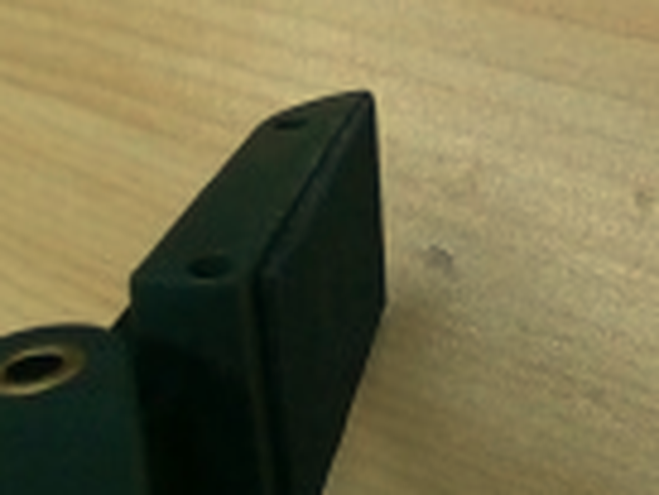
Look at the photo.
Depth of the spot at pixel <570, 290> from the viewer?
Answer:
10.9 cm
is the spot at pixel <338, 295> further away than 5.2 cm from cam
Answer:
yes
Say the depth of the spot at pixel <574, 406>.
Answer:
10.4 cm
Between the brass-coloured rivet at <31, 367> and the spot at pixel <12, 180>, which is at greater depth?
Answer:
the spot at pixel <12, 180>
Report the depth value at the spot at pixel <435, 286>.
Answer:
11.3 cm
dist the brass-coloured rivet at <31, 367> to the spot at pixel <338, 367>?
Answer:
2.3 cm
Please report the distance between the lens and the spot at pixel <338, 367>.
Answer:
8.5 cm
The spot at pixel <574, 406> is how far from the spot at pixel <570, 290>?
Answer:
1.2 cm
